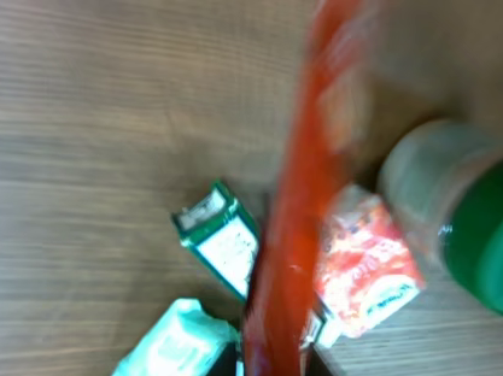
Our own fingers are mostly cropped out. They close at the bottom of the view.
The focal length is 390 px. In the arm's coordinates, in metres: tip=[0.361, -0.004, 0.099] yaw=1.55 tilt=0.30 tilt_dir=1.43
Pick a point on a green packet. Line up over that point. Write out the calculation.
Green packet: at (218, 230)
Going straight down, the gripper lands at: (212, 212)
Offset right in the picture: about 0.001 m
Offset up in the picture: about -0.005 m
Picture right, in the arm's axes = (cos(yaw), sin(yaw)) = (cos(1.55), sin(1.55)) = (0.021, 1.000)
Picture up, in the arm's axes = (-sin(yaw), cos(yaw)) = (-1.000, 0.021)
Move = offset right * picture right + offset up * picture up = 0.001 * (0.021, 1.000) + (-0.005) * (-1.000, 0.021) = (0.005, 0.001) m
New position = tip + move = (0.361, -0.004) + (0.005, 0.001) = (0.366, -0.003) m
Length of the move = sqrt(0.005^2 + 0.001^2) = 0.005 m
Lined up before the move (within 0.02 m)? 0.005 < 0.02, so yes
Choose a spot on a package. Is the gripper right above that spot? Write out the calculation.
Package: at (368, 281)
Going straight down, the gripper lands at: (212, 212)
Offset right in the picture: about 0.077 m
Offset up in the picture: about -0.046 m
Picture right, in the arm's axes = (cos(yaw), sin(yaw)) = (cos(1.55), sin(1.55)) = (0.021, 1.000)
Picture up, in the arm's axes = (-sin(yaw), cos(yaw)) = (-1.000, 0.021)
Move = offset right * picture right + offset up * picture up = 0.077 * (0.021, 1.000) + (-0.046) * (-1.000, 0.021) = (0.048, 0.076) m
New position = tip + move = (0.361, -0.004) + (0.048, 0.076) = (0.409, 0.072) m
Length of the move = sqrt(0.048^2 + 0.076^2) = 0.090 m
Lined up (within 0.02 m)? 0.090 >= 0.02, so no
